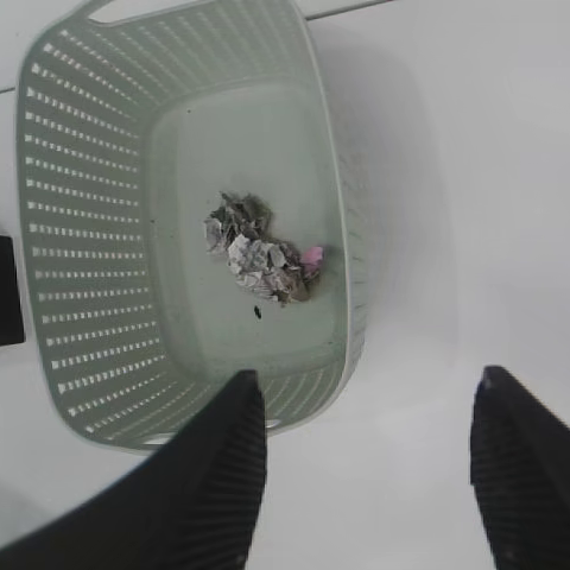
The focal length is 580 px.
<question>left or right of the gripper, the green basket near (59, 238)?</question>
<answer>left</answer>
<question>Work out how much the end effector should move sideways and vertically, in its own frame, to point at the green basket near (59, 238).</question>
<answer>left by 15.4 cm, down by 4.1 cm</answer>
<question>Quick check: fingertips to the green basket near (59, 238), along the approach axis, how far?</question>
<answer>about 18.6 cm</answer>
